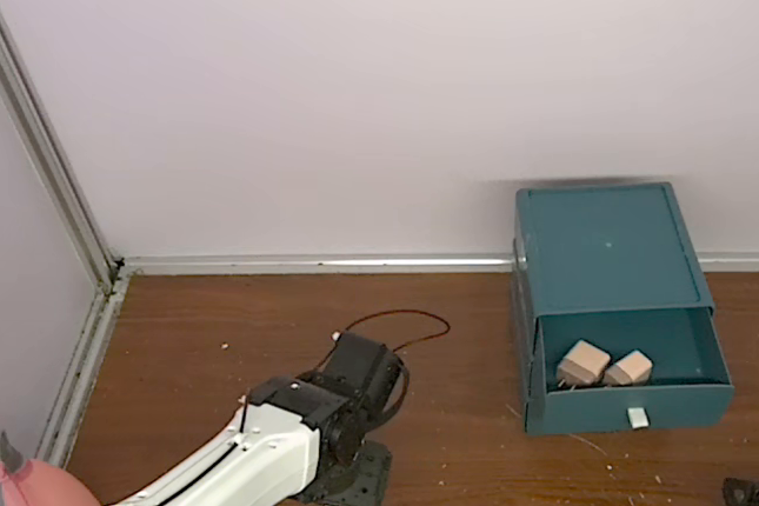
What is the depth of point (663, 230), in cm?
96.3
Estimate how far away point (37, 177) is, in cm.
111.3
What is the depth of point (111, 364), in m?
1.141
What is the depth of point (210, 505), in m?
0.534
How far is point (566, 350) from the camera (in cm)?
90.4
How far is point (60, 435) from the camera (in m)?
1.106
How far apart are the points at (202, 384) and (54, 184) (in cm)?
33.0
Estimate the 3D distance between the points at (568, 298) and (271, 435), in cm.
39.3
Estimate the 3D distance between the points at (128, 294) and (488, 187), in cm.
53.7
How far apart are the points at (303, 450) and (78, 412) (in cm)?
62.4
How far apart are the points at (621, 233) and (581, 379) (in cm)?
18.3
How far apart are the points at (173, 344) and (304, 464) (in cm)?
60.0
